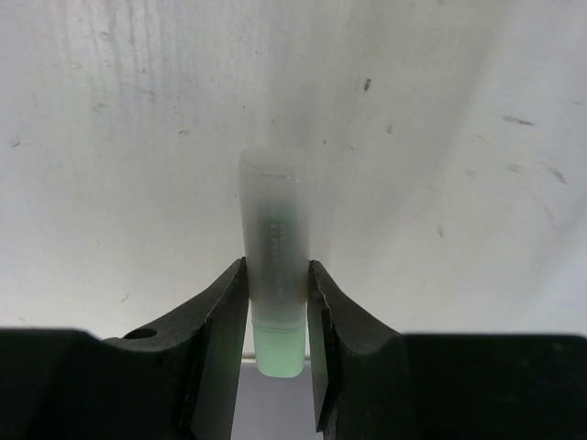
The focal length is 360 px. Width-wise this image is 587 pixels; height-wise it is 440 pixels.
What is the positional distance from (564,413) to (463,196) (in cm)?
16.8

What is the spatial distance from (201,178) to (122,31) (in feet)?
0.206

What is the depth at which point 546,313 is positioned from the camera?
0.263 m

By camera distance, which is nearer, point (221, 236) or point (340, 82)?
point (340, 82)

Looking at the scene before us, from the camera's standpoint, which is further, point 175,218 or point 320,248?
point 320,248

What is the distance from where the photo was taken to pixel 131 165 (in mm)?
155

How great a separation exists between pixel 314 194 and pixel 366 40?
70mm

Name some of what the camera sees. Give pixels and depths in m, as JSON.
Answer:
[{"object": "green highlighter", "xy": [272, 248], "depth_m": 0.140}]

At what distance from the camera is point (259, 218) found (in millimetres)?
136

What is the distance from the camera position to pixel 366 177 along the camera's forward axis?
169 millimetres

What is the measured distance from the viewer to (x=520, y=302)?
0.821 feet

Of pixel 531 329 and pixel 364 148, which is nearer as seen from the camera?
pixel 364 148

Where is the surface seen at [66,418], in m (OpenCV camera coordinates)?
(-0.022, 0.019, 0.035)

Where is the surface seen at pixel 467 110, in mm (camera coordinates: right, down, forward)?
(74, -49, 151)

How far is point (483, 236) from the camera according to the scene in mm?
203

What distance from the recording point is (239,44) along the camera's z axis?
0.417 feet

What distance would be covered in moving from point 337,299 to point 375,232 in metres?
0.102

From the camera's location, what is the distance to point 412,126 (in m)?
0.154
